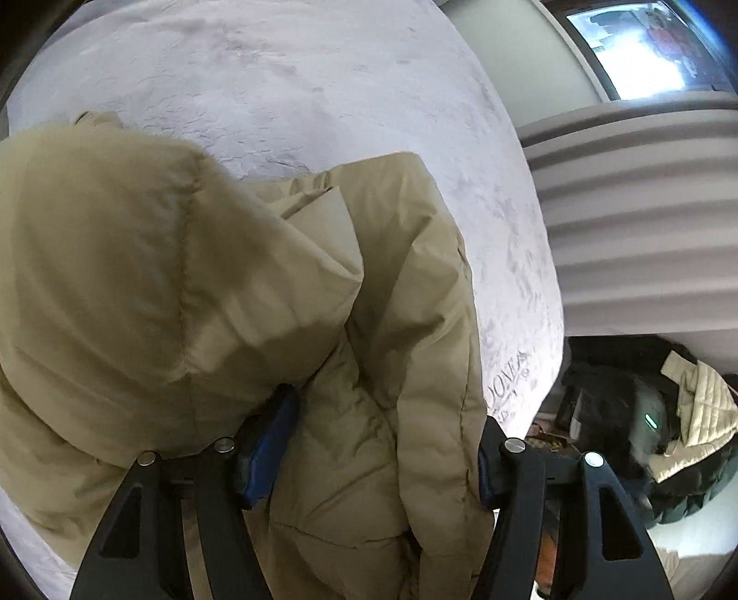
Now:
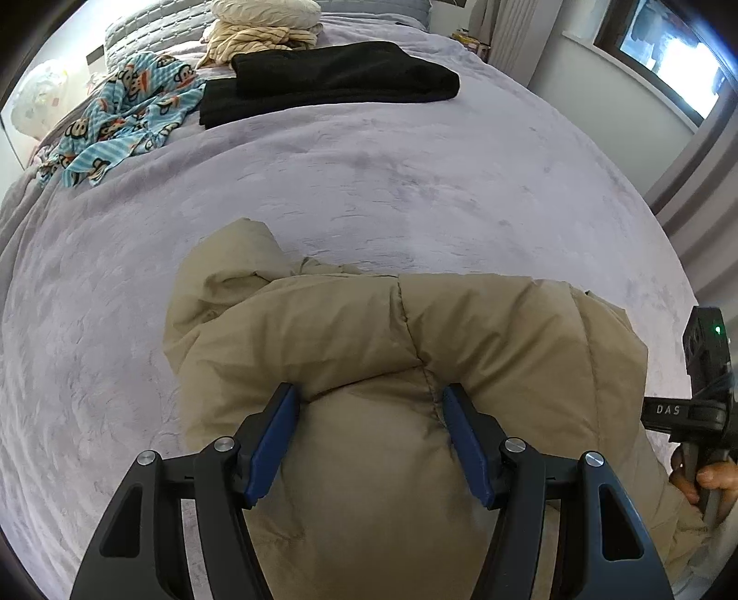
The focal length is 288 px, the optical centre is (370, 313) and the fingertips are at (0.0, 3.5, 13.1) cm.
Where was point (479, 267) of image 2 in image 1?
[268, 125]
